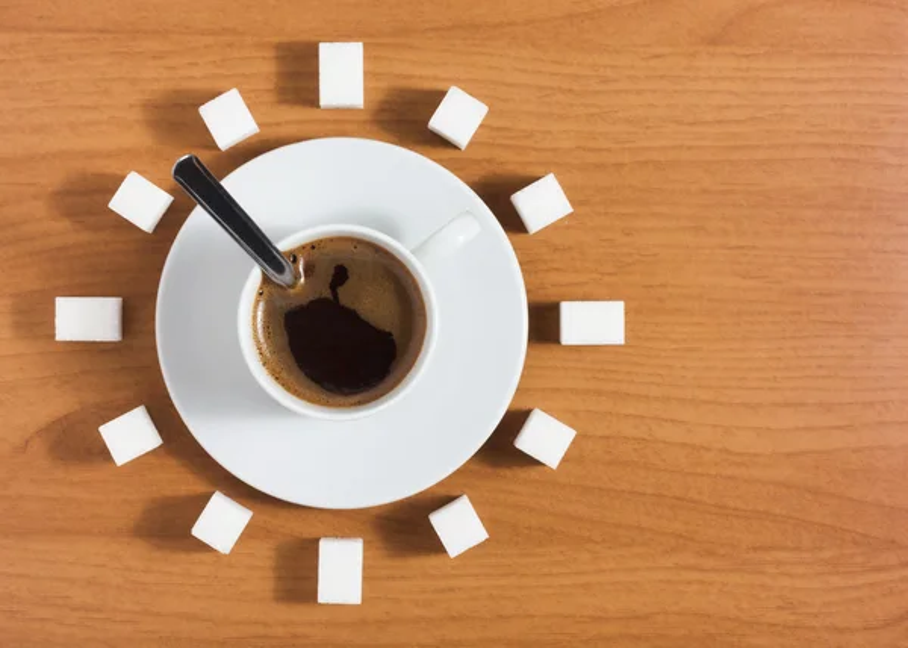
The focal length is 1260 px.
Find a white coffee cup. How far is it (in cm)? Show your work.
Location: (416, 270)
Edge pixels: (262, 388), (477, 221)
Apparent size = sqrt((477 - 262)**2 + (388 - 221)**2) = 272 px
Real size ~ 9.4 cm
Depth = focal length * real size / apparent size = 1260 * 9.4 / 272 = 43.5 cm
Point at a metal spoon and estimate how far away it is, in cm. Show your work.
Location: (233, 220)
Edge pixels: (179, 159), (294, 285)
Apparent size = sqrt((294 - 179)**2 + (285 - 159)**2) = 171 px
Real size ~ 5.5 cm
Depth = focal length * real size / apparent size = 1260 * 5.5 / 171 = 40.5 cm
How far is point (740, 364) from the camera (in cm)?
48.7
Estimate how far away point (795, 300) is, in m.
0.49
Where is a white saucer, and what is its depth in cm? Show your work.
Location: (392, 430)
Edge pixels: (226, 467), (465, 185)
Apparent size = sqrt((465 - 226)**2 + (467 - 185)**2) = 370 px
Real size ~ 13.5 cm
Depth = focal length * real size / apparent size = 1260 * 13.5 / 370 = 46.0 cm
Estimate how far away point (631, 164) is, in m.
0.48
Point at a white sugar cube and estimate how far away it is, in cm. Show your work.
Location: (88, 318)
Edge pixels: (55, 320), (121, 318)
Apparent size = sqrt((121 - 55)**2 + (320 - 318)**2) = 66 px
Real size ~ 2.5 cm
Depth = focal length * real size / apparent size = 1260 * 2.5 / 66 = 47.7 cm
